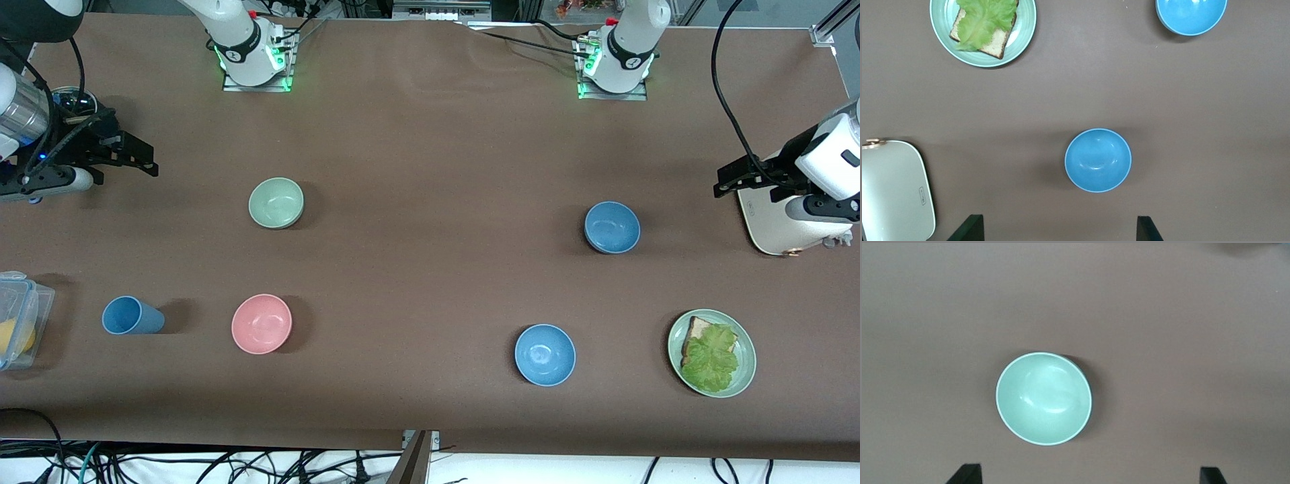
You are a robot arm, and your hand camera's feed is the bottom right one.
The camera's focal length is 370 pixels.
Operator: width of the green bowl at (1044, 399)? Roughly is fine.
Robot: 136 mm
